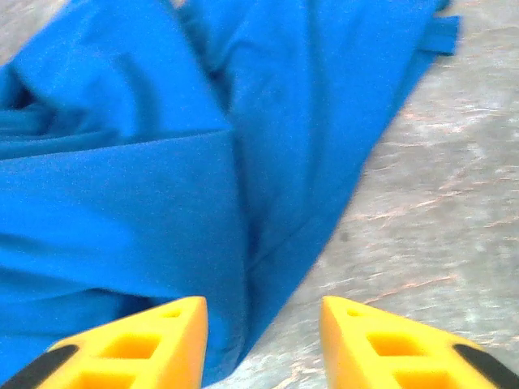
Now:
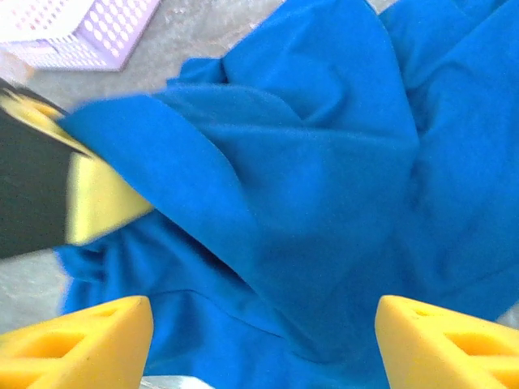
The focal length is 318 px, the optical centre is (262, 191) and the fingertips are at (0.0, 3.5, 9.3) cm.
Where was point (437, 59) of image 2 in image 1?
[229, 39]
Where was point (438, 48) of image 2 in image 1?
[229, 27]
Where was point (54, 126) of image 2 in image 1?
out of view
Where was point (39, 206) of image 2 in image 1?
out of view
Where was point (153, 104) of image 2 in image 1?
out of view
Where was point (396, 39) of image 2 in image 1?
[192, 25]
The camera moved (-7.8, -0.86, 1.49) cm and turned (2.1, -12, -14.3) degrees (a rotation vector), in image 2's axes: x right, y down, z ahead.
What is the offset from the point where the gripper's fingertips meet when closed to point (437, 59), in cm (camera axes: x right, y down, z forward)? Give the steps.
In image 1: (229, 39)
Lens distortion: small
Without the rotation = (229, 39) rotated by (-2.1, 12, 14.3) degrees = (332, 56)
Disparity in x = 332 - 437 = -105 px
Pixels from centre = 332 - 262 = 70 px
Depth = (focal length * move right - pixels from centre * move ahead) / disparity = (318 * (-7.8) - 70 * 1.49) / (-105) = (-2480.4 - 104.3) / (-105) = -2584.7 / (-105) = 24.6 cm
Right of the camera ~ 13.7 cm
Down from the camera ~ -10.4 cm
Offset = (right, down, depth) - fingertips = (13.7, -10.4, 24.6) - (0.0, 3.5, 9.3) = (13.7, -13.9, 15.3) cm
Is that point where the fingertips would close? no
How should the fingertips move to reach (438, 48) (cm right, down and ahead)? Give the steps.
In image 1: (229, 27)
Lens distortion: small
Without the rotation = (229, 27) rotated by (-2.1, 12, 14.3) degrees = (335, 45)
Disparity in x = 335 - 438 = -103 px
Pixels from centre = 335 - 262 = 73 px
Depth = (focal length * move right - pixels from centre * move ahead) / disparity = (318 * (-7.8) - 73 * 1.49) / (-103) = (-2480.4 - 108.77) / (-103) = -2589.17 / (-103) = 25.1 cm
Right of the camera ~ 14.0 cm
Down from the camera ~ -11.5 cm
Offset = (right, down, depth) - fingertips = (14.0, -11.5, 25.1) - (0.0, 3.5, 9.3) = (14.0, -15.0, 15.8) cm
Is that point where the fingertips would close? no
